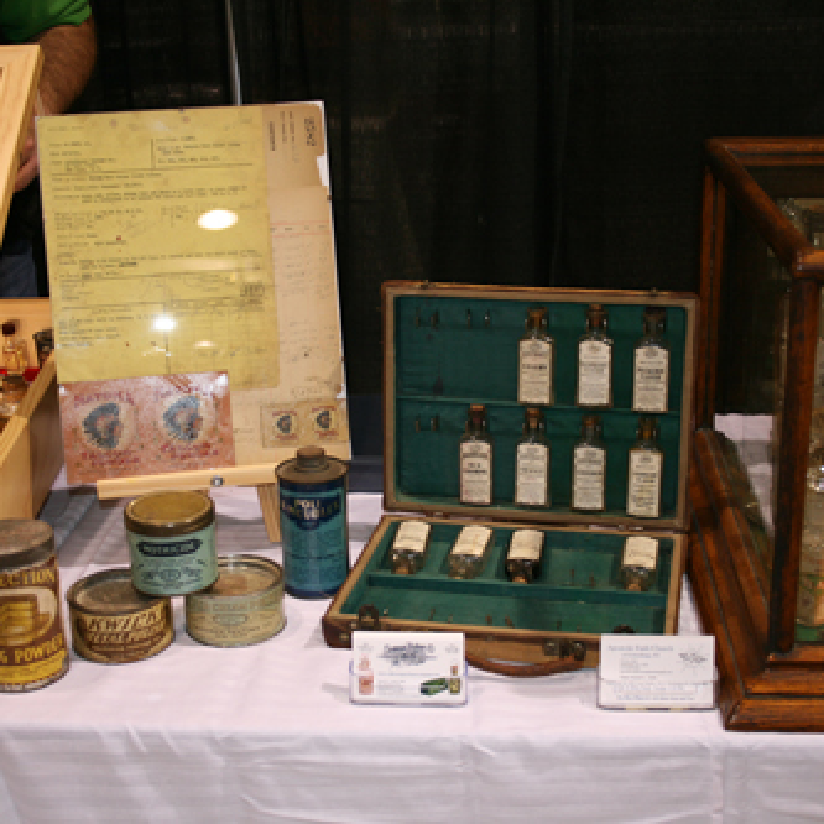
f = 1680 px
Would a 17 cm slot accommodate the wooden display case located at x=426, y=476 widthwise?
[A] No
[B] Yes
A
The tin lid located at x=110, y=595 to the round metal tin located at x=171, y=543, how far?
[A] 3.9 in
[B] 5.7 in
A
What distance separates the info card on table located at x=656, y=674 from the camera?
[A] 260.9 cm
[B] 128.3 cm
B
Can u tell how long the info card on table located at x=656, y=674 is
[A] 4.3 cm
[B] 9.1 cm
B
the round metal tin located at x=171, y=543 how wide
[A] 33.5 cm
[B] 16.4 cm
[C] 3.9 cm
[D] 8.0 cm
D
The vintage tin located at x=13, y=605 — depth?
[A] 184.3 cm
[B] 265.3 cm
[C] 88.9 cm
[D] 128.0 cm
D
